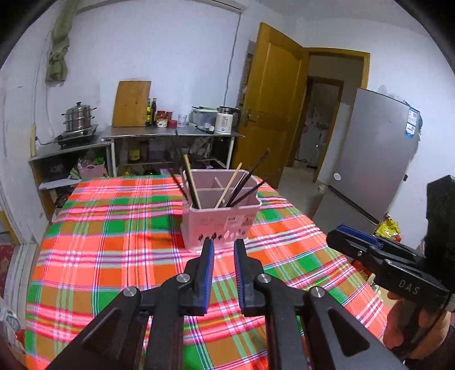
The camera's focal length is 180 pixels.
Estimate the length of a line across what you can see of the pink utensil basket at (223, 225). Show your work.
Real size ≈ 17.3 cm
Edges: (220, 249), (221, 169)
Apparent size = √((221 - 220)² + (249 - 169)²) = 80 px
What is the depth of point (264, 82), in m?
1.42
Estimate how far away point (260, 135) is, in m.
1.74
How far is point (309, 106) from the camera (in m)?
3.03
